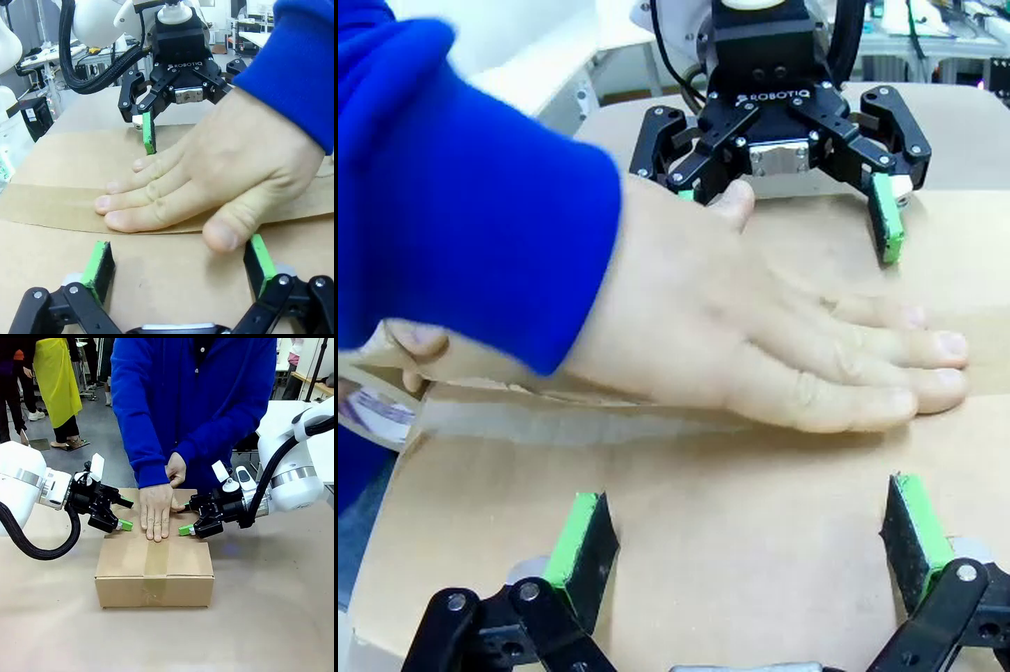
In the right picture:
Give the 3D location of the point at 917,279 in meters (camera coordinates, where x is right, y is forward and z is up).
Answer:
(0.108, 0.208, 0.026)

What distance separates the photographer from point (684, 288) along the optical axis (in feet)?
0.478

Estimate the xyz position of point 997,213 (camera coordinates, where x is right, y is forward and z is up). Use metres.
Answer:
(0.170, 0.226, 0.066)

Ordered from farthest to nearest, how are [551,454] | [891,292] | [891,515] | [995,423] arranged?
[891,292], [551,454], [995,423], [891,515]

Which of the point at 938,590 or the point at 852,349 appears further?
the point at 852,349

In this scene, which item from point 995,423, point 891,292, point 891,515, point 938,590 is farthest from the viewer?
point 891,292

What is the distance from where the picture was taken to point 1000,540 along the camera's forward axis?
0.376ft

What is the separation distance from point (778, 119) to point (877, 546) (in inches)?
8.03

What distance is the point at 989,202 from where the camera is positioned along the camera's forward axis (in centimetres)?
23.3

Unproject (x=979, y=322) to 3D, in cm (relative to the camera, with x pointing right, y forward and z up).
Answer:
(12.6, 18.4, 0.6)

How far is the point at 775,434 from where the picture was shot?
164 mm

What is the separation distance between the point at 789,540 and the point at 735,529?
0.61 inches

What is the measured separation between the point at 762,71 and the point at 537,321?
182 mm

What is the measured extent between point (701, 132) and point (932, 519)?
0.721ft

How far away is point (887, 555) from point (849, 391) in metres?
0.055

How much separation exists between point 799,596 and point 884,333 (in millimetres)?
98

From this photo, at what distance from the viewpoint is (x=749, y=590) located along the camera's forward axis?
0.126m

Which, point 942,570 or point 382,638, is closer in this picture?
point 942,570

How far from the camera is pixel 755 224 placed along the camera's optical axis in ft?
0.856

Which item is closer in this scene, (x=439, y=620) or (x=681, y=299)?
(x=439, y=620)

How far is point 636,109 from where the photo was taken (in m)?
0.665

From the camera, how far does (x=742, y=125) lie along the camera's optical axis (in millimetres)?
237

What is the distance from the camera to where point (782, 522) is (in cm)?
13.6
